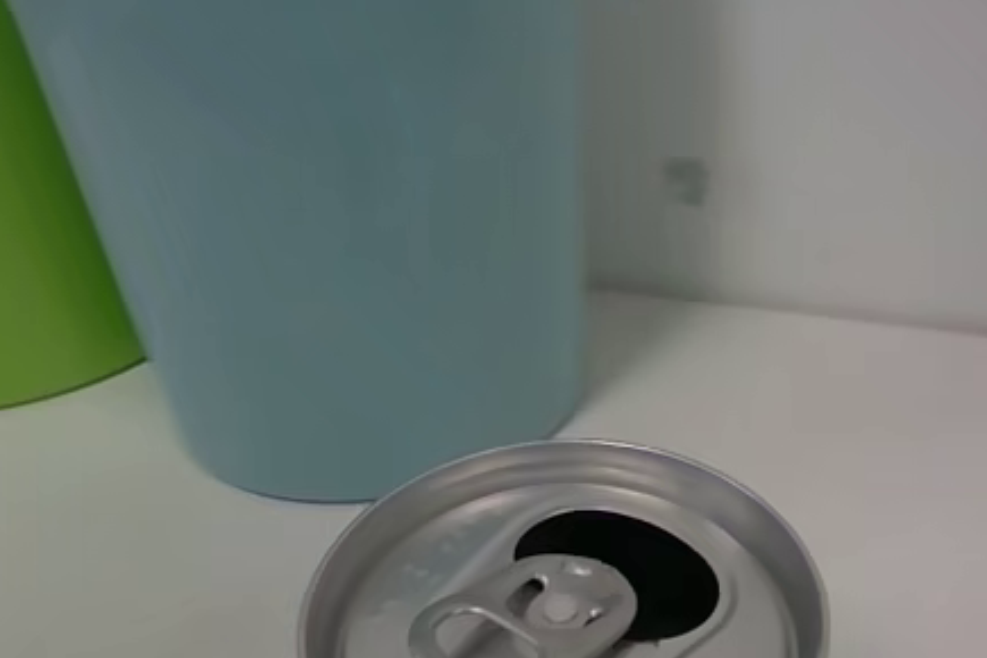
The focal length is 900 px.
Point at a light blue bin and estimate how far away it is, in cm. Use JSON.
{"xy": [311, 66], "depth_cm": 20.1}
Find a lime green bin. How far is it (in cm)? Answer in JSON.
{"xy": [55, 302], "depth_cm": 32.2}
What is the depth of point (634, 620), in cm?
9.1
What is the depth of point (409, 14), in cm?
20.1
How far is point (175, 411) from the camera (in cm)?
28.8
